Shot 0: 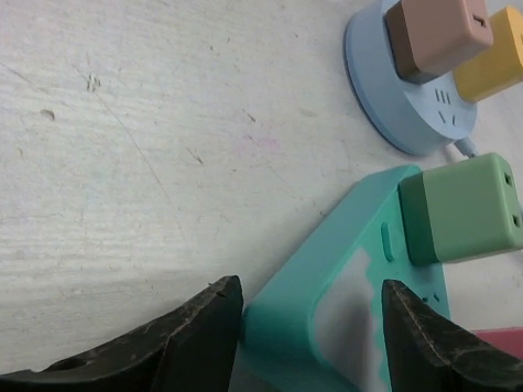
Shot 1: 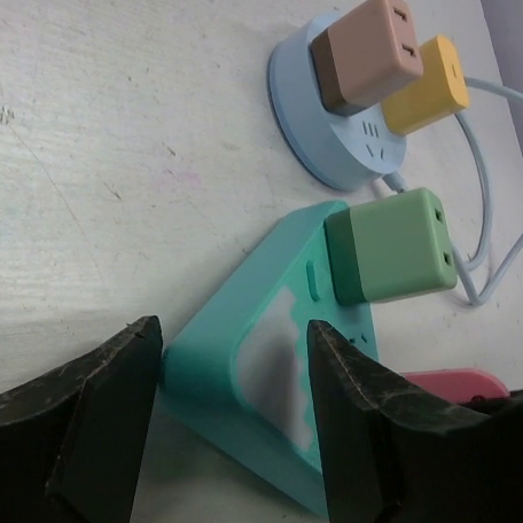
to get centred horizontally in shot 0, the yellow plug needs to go left.
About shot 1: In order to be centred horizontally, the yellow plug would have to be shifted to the left.
